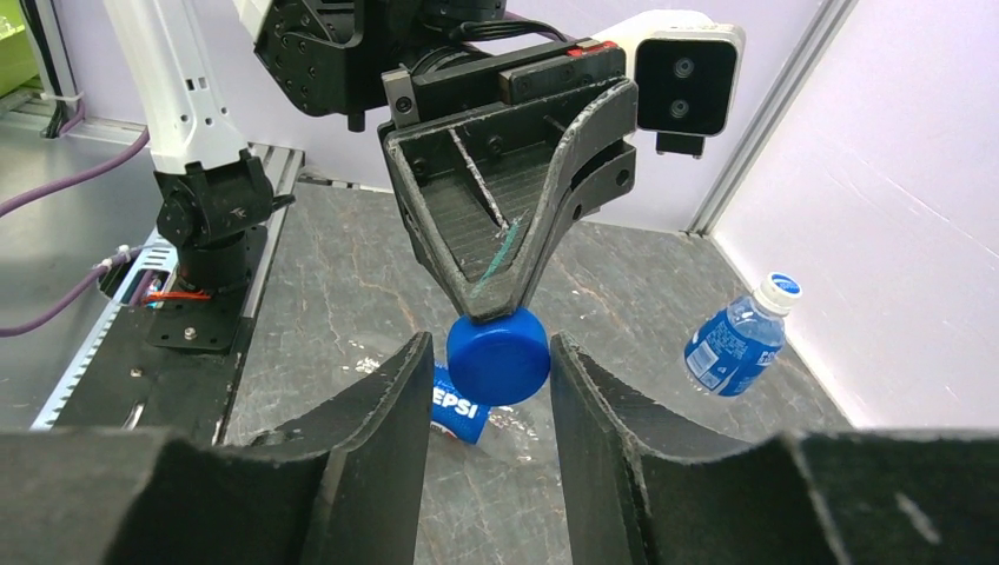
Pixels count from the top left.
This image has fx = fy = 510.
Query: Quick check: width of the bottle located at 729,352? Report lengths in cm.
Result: About 6.0 cm.
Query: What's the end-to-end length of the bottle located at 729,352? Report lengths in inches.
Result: Probably 5.1 in.
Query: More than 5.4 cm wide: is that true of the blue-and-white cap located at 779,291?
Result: no
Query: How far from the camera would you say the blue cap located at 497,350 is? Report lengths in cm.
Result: Estimated at 14.0 cm.
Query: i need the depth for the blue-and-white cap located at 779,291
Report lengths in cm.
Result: Its depth is about 41.0 cm.
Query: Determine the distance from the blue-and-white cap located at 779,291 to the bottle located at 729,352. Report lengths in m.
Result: Close to 0.066 m.
